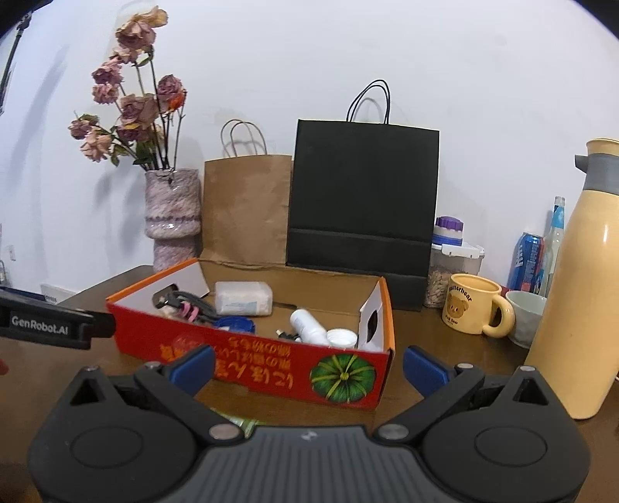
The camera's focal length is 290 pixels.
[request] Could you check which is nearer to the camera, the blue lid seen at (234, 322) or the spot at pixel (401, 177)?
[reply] the blue lid seen at (234, 322)
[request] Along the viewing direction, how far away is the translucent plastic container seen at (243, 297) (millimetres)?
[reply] 429 millimetres
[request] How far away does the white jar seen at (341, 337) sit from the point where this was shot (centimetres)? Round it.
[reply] 37 centimetres
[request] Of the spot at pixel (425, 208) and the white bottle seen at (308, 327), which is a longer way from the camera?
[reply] the spot at pixel (425, 208)
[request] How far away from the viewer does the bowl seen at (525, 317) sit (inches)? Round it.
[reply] 14 inches
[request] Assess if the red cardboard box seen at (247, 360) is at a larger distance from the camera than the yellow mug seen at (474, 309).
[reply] nope
